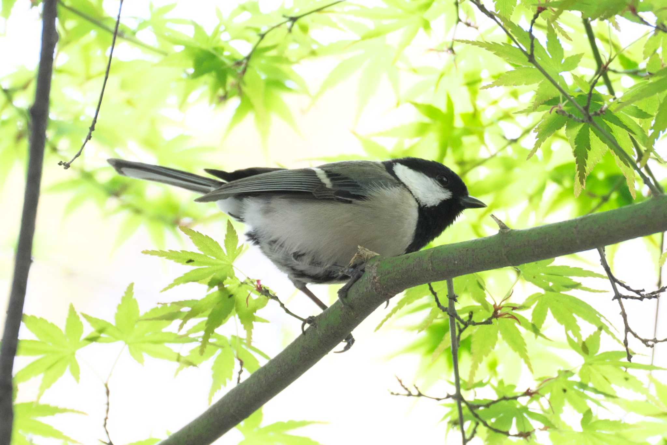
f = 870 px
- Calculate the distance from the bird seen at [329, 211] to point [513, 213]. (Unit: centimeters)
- ~7.3 centimeters
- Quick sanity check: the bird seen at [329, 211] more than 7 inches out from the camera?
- yes
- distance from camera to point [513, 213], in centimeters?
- ~32.4 centimeters
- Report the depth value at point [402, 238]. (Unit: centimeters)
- ~29.9 centimeters
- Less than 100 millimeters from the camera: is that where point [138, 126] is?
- no
